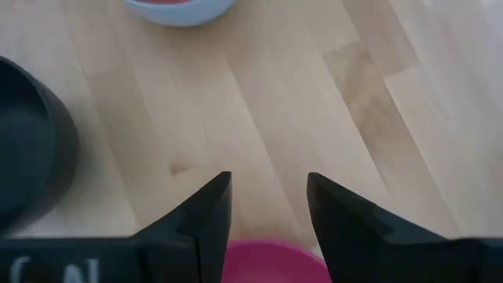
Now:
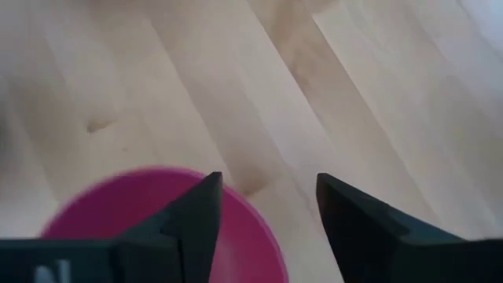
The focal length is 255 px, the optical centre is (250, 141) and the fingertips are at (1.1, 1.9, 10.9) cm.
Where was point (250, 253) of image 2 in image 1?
out of view
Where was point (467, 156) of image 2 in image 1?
out of view
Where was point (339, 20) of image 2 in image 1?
[409, 84]
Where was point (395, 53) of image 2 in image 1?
[460, 120]
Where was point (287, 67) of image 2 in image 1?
[355, 125]
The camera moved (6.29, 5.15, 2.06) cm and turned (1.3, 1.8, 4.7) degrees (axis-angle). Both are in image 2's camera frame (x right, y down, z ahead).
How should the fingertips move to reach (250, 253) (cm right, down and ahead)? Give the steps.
In image 1: out of view, so can't triangulate
Depth by eye ≈ 19.1 cm
Right of the camera = (x - centre x) · depth / focal length = (250 - 250) · 19.1 / 255 = 0.0 cm
Down from the camera = (y - centre y) · depth / focal length = (253 - 141) · 19.1 / 255 = 8.4 cm
Offset = (right, down, depth) - fingertips = (0.0, 8.4, 19.1) - (1.1, 1.9, 10.9) = (-1.1, 6.5, 8.2) cm
If I closed now, would that point be between the fingertips? no
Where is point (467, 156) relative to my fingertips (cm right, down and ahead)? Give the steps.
In image 1: out of view, so can't triangulate
Depth by eye ≈ 23.0 cm
Right of the camera ≈ 19.9 cm
Down from the camera ≈ 1.3 cm
Offset = (right, down, depth) - fingertips = (19.9, 1.3, 23.0) - (1.1, 1.9, 10.9) = (18.8, -0.6, 12.1) cm
If I closed now, would that point be between the fingertips? no
